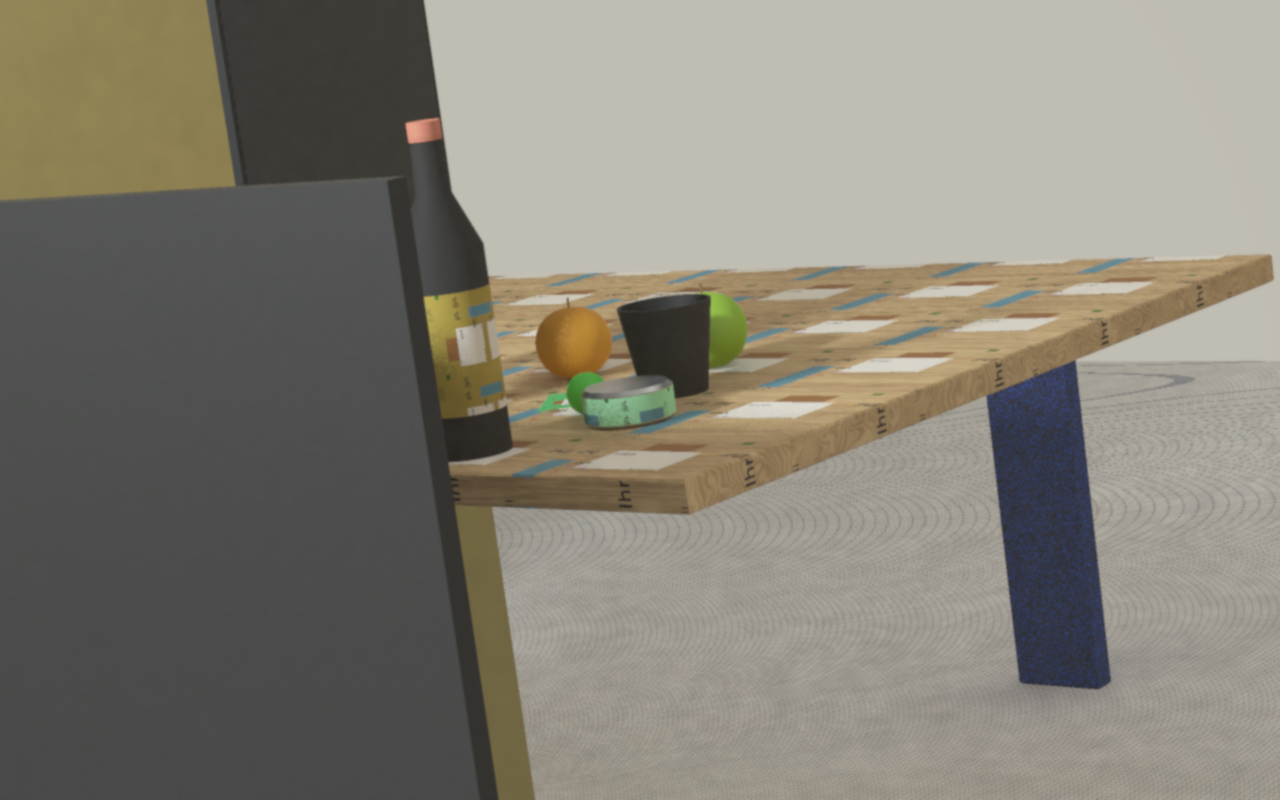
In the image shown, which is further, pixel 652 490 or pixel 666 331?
pixel 666 331

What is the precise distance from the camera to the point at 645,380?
2.663m

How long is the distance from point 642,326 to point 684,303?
8.4cm

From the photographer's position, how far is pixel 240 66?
8.678ft

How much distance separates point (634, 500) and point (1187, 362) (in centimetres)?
526.1

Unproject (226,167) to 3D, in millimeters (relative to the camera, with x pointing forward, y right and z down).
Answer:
(3607, -514, -289)

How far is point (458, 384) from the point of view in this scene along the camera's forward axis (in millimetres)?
2568

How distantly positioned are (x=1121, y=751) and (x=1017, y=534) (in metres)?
0.491

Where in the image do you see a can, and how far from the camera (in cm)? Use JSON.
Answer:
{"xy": [628, 403], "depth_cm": 261.8}

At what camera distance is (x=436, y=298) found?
255.6 centimetres

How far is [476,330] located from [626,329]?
0.226 metres

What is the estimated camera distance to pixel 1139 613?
5156mm

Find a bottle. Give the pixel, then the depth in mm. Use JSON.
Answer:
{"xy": [457, 307], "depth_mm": 2558}

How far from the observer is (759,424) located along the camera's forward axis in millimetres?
2564

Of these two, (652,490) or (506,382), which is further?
(506,382)

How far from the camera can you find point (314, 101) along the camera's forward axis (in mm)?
2812

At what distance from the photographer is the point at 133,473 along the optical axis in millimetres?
2341

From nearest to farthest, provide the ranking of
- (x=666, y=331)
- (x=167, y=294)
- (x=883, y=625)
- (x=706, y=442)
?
(x=167, y=294)
(x=706, y=442)
(x=666, y=331)
(x=883, y=625)

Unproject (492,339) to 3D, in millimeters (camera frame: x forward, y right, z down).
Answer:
(2584, -131, -54)
